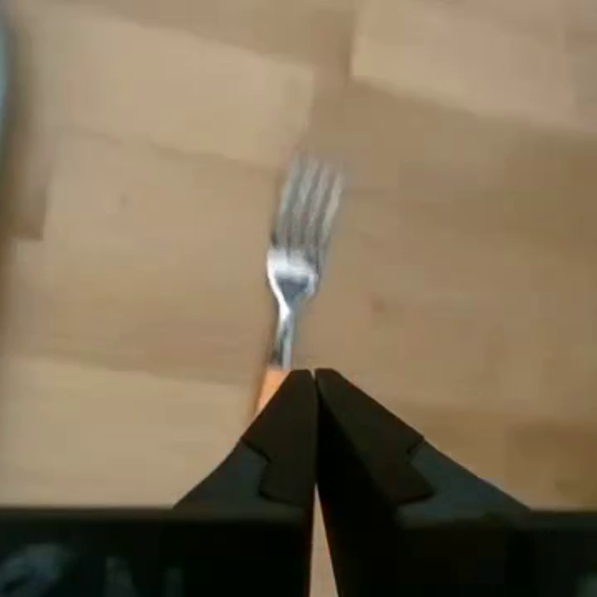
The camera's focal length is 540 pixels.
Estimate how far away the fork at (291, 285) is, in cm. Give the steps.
Actual span ≈ 2.1 cm
Edge pixels: (269, 280), (316, 292)
Span in pixels = √((316 − 269)² + (292 − 280)²) = 49 px
Depth = focal length × actual span / span in pixels = 540 × 2.1 / 49 = 23.1 cm
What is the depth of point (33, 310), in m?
0.21
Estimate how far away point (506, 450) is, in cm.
25.9
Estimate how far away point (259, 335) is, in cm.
23.3
